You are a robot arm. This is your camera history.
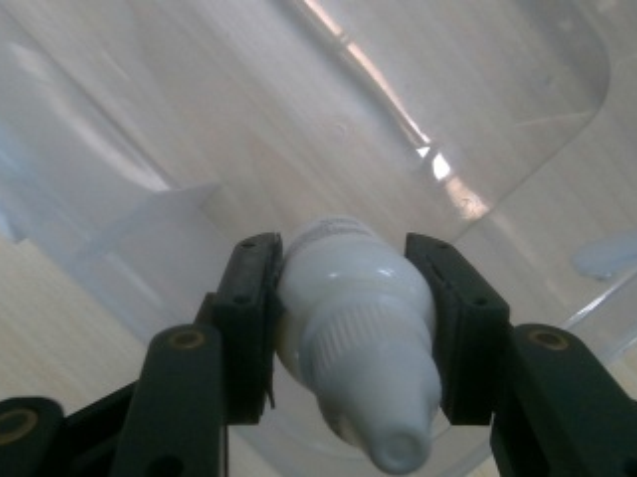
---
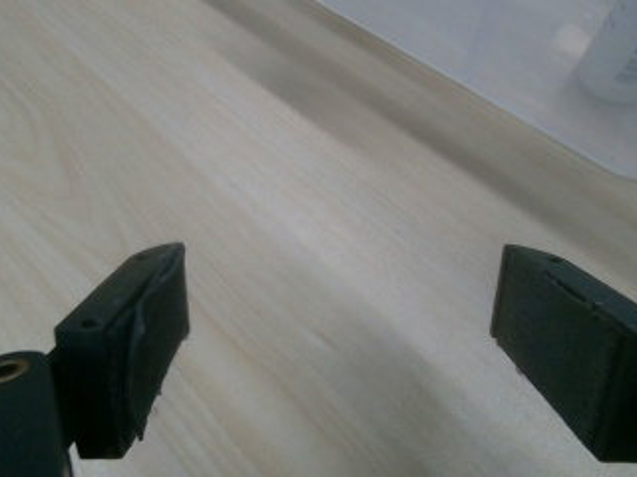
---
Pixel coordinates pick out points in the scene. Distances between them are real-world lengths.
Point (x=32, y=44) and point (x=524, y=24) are 24.5 cm apart.
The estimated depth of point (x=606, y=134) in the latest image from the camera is 17.8 cm.
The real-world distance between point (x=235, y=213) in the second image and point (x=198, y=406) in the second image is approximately 7.2 cm.
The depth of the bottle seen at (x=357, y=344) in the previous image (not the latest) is 6.9 cm.
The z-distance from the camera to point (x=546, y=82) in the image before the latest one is 19.4 cm.
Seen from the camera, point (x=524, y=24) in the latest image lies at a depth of 20.5 cm.
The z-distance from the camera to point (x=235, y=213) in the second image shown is 17.0 cm.
